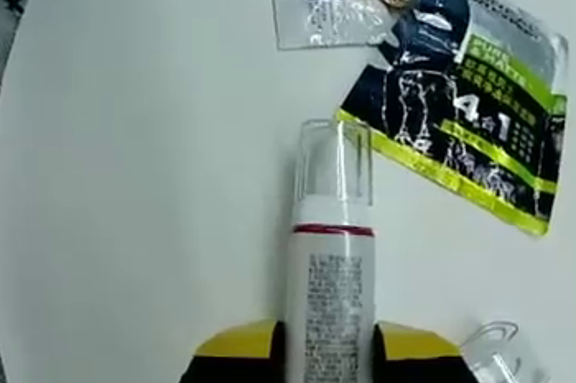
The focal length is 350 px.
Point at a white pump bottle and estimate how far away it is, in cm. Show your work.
Pixel: (329, 272)
Edges: (285, 290), (374, 290)
Apparent span = 374 − 285 = 89 px
Real span ≈ 2.9 cm
Distance from the camera = focal length × real span / apparent span = 350 × 2.9 / 89 = 11.4 cm
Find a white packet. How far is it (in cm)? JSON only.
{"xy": [326, 10], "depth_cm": 17.6}
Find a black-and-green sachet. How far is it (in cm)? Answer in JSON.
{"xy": [474, 91], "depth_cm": 16.8}
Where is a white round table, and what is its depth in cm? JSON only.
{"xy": [137, 140], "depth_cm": 14.0}
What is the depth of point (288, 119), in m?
0.152
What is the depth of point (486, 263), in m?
0.140
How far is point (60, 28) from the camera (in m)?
0.157
